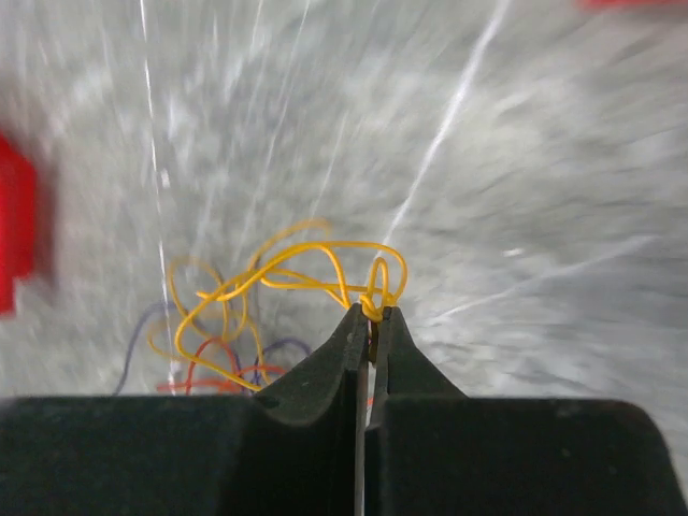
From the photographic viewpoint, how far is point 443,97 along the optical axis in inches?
6.99

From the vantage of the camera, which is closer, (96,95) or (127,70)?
(127,70)

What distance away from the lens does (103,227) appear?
1.071ft

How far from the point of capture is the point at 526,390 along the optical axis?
186 millimetres

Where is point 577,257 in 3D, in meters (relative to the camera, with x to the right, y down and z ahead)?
(0.086, 0.000, 0.163)

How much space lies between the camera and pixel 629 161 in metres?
0.147

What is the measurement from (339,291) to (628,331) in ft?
0.413

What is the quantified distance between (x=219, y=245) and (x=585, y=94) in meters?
0.197

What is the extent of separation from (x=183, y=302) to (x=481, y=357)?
18.9 centimetres

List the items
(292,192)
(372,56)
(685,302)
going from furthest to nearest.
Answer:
(292,192) → (372,56) → (685,302)

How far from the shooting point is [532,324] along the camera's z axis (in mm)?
178

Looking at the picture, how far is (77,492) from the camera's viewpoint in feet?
0.102

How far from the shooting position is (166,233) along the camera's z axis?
0.957 ft

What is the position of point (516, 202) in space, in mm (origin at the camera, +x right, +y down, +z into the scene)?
(66, -21, 171)

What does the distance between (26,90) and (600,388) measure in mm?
392

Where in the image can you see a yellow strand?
(344,244)

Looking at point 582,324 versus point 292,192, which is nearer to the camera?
point 582,324

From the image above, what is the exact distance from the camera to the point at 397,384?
0.082 m
